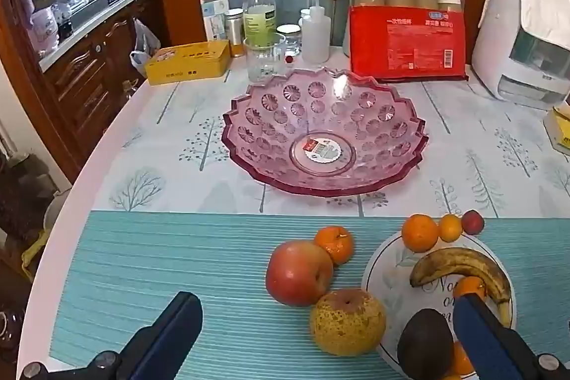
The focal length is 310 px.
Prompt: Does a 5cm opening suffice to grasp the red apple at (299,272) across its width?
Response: No

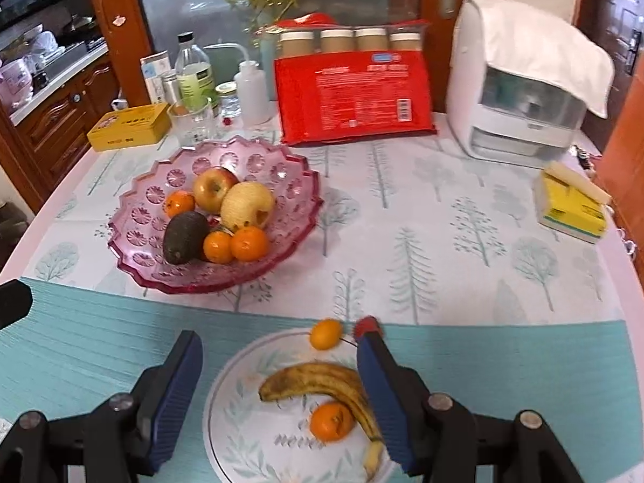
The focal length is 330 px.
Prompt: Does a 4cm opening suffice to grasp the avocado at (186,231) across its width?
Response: No

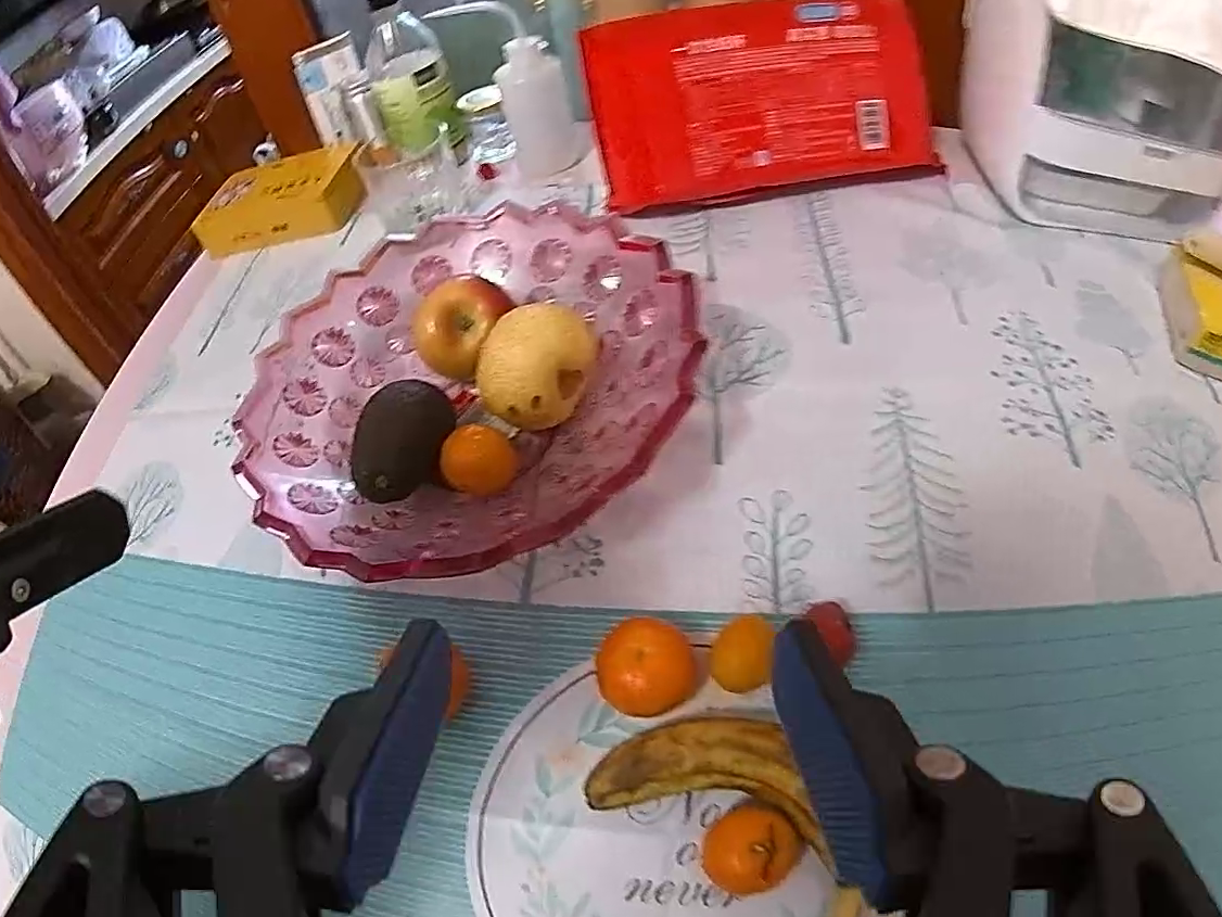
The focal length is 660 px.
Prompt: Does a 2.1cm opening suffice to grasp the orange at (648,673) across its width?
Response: No

